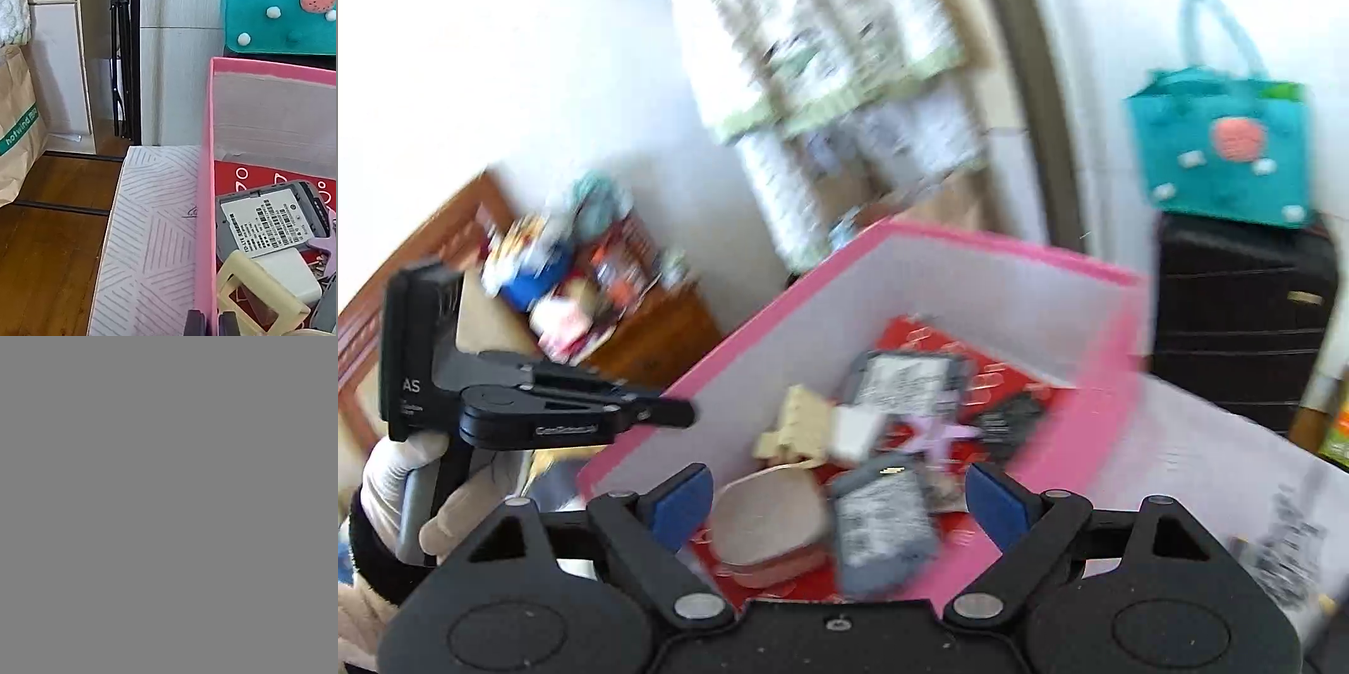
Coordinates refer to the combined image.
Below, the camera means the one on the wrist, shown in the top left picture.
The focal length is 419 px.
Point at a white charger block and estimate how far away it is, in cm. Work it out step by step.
Location: (294, 273)
Opposite edges: (272, 252), (321, 295)
Size in the image = sqrt((321 - 272)**2 + (295 - 252)**2) = 65 px
Real size ~ 4.3 cm
Distance from the camera = focal length * real size / size in the image = 419 * 4.3 / 65 = 27.7 cm
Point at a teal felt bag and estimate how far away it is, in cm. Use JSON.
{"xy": [297, 3], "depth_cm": 70.9}
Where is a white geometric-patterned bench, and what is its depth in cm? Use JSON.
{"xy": [146, 243], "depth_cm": 29.6}
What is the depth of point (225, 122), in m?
0.321
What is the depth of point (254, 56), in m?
0.806
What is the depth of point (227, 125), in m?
0.323
